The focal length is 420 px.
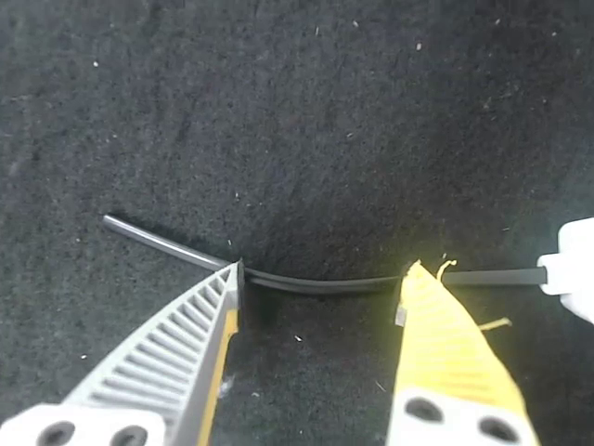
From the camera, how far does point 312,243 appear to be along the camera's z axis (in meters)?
0.127

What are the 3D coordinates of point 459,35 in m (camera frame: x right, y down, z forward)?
(0.051, -0.053, 0.125)

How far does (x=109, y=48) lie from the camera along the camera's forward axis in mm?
120

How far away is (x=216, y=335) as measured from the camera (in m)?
0.089

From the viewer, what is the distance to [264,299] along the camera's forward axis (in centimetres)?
12.7

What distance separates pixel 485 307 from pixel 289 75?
0.092 meters

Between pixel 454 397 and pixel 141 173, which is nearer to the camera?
pixel 454 397

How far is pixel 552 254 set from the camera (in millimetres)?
130

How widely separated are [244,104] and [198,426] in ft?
0.279

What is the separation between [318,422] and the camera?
0.132 metres

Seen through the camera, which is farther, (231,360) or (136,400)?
(231,360)

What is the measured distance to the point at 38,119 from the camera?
121 mm

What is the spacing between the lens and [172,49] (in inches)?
4.77

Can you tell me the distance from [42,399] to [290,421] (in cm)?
7.5

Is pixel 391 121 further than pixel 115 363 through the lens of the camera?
Yes

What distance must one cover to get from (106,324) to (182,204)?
4.2 centimetres

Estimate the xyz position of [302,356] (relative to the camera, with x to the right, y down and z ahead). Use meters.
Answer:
(0.005, 0.043, 0.129)

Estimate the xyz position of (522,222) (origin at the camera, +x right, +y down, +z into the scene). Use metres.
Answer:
(0.072, 0.002, 0.129)

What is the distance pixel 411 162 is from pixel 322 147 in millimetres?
27

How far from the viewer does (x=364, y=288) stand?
12.8cm

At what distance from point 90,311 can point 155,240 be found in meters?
0.029
